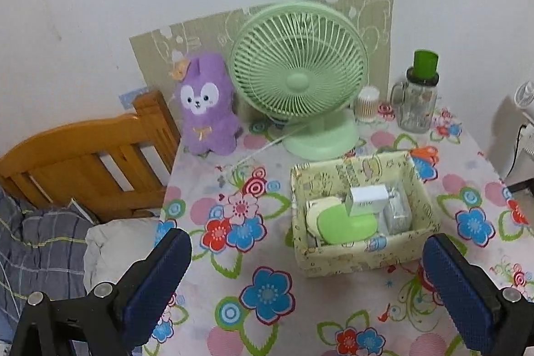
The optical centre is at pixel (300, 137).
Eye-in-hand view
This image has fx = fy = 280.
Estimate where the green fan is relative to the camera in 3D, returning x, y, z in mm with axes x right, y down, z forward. (-10, -120, 384)
